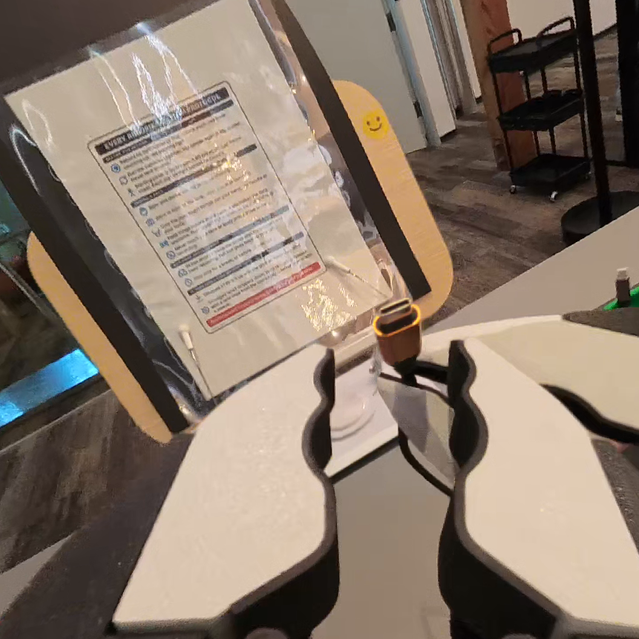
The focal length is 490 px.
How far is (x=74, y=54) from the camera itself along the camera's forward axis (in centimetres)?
45.2

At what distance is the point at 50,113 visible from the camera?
0.454 meters

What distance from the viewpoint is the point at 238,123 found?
0.468 meters

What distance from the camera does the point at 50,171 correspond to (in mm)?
458

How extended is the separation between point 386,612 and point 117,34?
51.4 centimetres

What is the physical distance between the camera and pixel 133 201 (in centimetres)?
46.4

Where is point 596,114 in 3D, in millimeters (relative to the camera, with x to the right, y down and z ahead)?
(1092, -772, 1830)

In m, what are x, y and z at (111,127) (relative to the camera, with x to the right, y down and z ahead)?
(-0.159, -0.149, 0.458)

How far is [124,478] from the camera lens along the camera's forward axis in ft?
6.930

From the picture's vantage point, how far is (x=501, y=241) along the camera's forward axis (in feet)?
7.741

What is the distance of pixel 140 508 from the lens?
0.080 metres

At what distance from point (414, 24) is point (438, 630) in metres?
4.377

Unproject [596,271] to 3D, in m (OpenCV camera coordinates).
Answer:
(0.392, -0.063, 0.632)

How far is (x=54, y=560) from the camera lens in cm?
7.2

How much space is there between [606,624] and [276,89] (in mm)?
479
